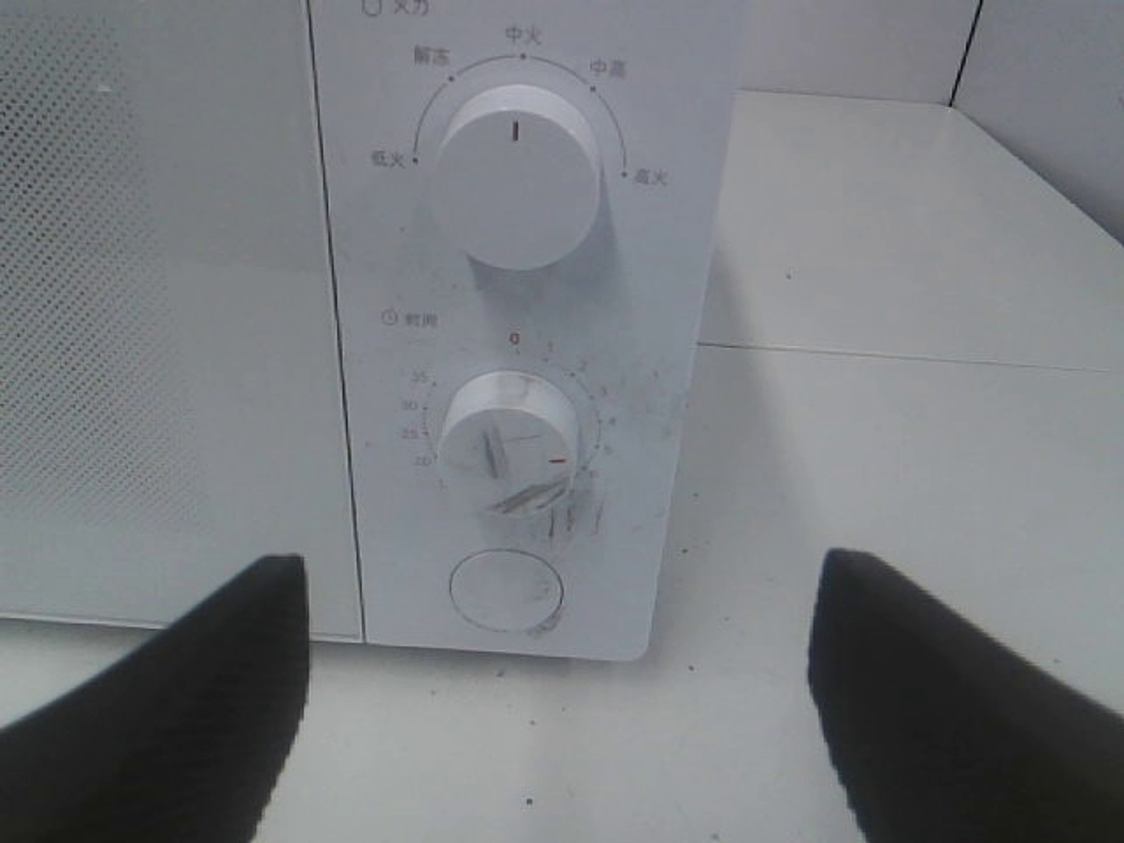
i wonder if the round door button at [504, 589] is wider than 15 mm Yes
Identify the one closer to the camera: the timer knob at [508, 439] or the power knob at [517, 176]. The power knob
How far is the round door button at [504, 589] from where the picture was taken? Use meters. 0.278 m
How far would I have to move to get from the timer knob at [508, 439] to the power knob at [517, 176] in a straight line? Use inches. 2.8 in
